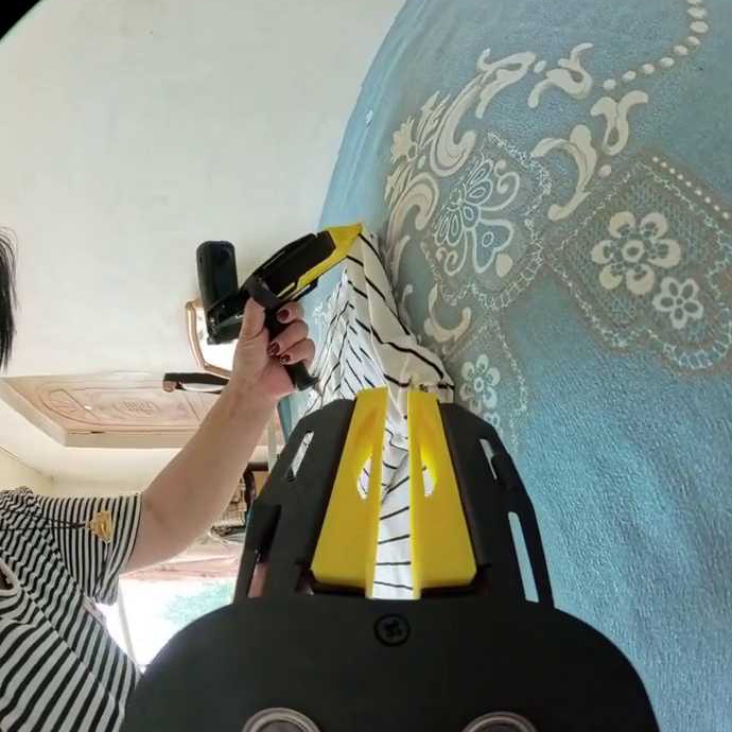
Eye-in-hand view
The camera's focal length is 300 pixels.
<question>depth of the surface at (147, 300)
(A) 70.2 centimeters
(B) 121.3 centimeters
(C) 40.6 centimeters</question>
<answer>(A)</answer>
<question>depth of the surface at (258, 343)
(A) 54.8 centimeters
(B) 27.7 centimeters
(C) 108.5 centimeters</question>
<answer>(B)</answer>
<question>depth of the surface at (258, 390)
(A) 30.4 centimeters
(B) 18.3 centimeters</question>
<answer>(A)</answer>
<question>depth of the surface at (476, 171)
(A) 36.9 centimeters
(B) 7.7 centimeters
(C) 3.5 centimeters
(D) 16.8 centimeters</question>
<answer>(D)</answer>
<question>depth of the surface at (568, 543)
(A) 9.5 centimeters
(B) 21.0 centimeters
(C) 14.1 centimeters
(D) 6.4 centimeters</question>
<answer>(A)</answer>
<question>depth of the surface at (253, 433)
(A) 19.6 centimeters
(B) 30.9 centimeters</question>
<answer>(B)</answer>
